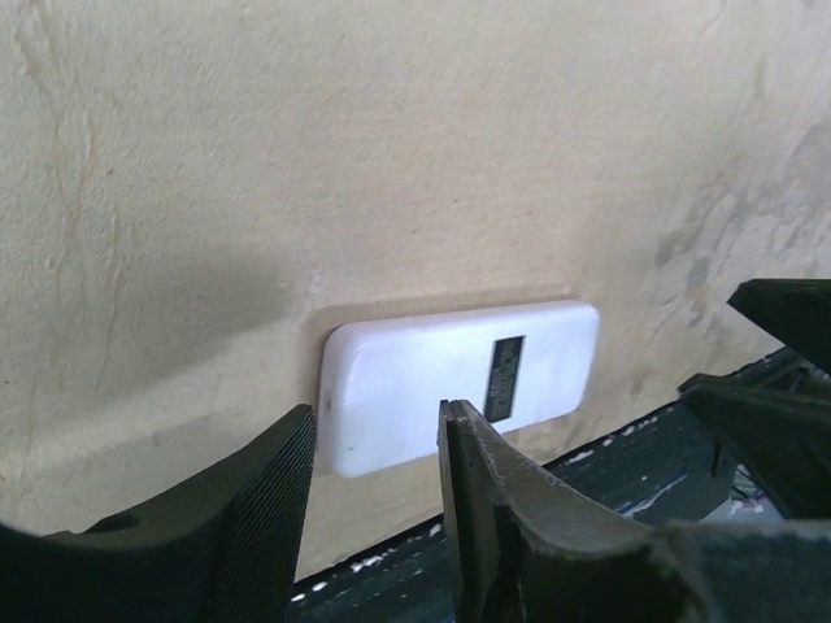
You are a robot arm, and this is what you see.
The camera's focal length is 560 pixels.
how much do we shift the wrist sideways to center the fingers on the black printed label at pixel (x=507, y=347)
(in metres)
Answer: right 0.044 metres
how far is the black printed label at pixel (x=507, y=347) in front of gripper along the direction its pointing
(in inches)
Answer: 2.1 inches
